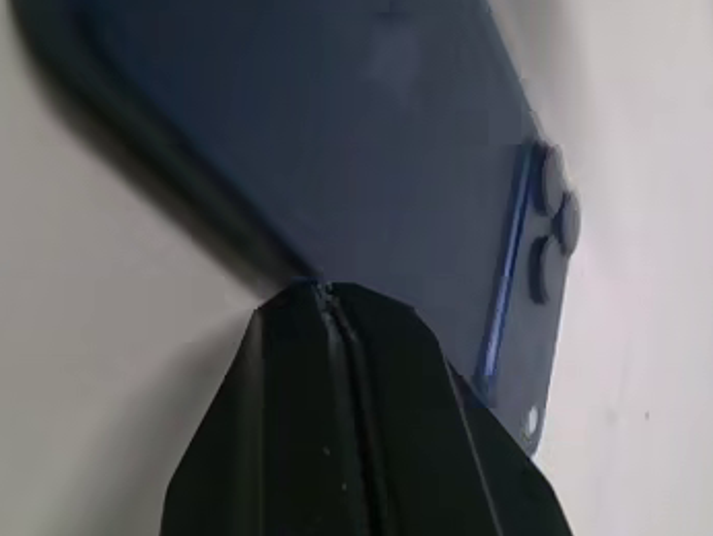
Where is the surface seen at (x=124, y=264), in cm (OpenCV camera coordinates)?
(-2.4, 0.0, 8.1)

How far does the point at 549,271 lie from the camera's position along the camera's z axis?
0.189 m

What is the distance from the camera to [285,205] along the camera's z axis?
96 millimetres

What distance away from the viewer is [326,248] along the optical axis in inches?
4.13

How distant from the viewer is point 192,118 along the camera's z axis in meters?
0.080

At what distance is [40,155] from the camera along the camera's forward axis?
0.234 ft

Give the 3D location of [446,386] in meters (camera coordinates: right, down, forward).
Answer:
(0.008, 0.010, 0.073)

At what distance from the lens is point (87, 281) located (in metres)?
0.078

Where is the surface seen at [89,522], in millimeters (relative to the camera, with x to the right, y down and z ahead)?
(-28, 26, 82)

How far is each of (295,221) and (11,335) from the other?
0.122 feet

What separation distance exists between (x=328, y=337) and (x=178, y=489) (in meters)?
0.020

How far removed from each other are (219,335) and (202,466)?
0.097ft

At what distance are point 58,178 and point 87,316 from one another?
1.5cm

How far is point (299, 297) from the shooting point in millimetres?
82

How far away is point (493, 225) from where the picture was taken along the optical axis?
0.162 m

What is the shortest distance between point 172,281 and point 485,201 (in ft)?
0.276

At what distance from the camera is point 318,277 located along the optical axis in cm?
10.4

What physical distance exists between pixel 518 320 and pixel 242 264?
91mm
